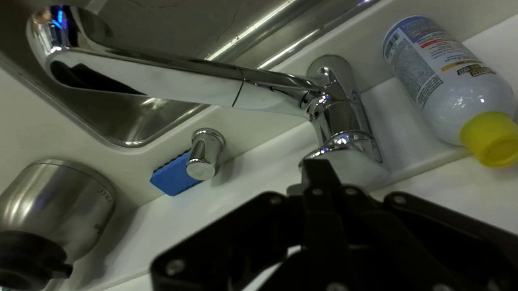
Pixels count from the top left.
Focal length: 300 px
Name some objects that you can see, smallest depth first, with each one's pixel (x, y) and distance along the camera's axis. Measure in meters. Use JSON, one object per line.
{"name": "chrome faucet", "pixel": [61, 38], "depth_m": 0.196}
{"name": "white bottle yellow cap", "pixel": [491, 137], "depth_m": 0.212}
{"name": "stainless steel sink", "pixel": [260, 34], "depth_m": 0.457}
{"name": "blue sponge", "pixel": [173, 178], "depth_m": 0.498}

